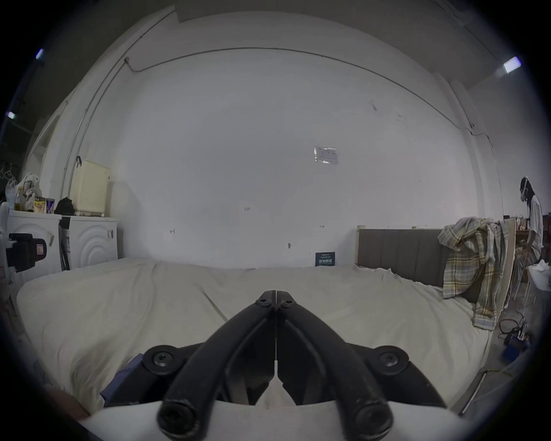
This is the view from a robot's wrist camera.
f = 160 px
Question: depth from camera for point <317, 243>
1. 4.3 meters
2. 1.3 meters
3. 2.4 meters
Answer: 2

Question: distance point <301, 187> and point <250, 285>
1. 2.3 meters
2. 3.9 meters
3. 1.4 meters
4. 0.9 meters
Answer: 4

Question: Distance between point <224, 147> and point <313, 253> please
1. 1.2 meters
2. 0.3 meters
3. 0.8 meters
4. 0.5 meters
Answer: 1

Question: camera to point <396, 185> distance pls
1. 2.4 meters
2. 1.4 meters
3. 4.1 meters
4. 0.8 meters
Answer: 2

Question: Say which is nearer to the lens: point <250, 285> or point <224, 147>.
1. point <250, 285>
2. point <224, 147>
Answer: 1

Question: How far is point <364, 102> from where the picture was taken?
1. 1.4 meters
2. 0.2 meters
3. 0.3 meters
4. 0.7 meters
Answer: 1

